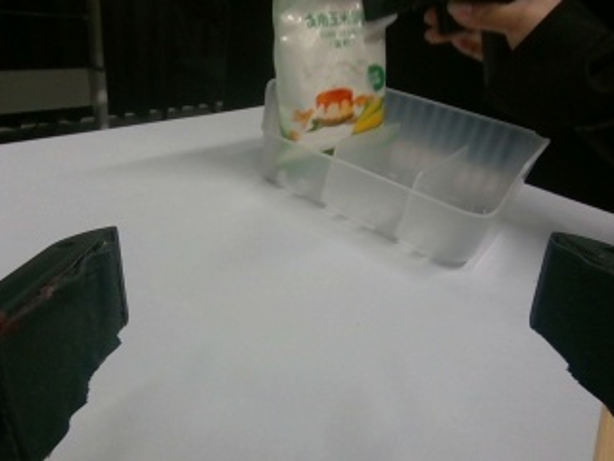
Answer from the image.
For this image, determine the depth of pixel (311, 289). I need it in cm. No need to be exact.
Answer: Roughly 28 cm.
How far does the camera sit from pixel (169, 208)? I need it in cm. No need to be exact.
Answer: The depth is 34 cm.
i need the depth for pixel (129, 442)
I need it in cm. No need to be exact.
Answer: The depth is 17 cm.
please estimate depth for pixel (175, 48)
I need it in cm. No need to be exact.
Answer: It's 243 cm away.
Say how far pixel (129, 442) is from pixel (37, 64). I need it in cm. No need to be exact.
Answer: Around 191 cm, point to point.
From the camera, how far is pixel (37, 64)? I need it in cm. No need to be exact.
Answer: Roughly 161 cm.
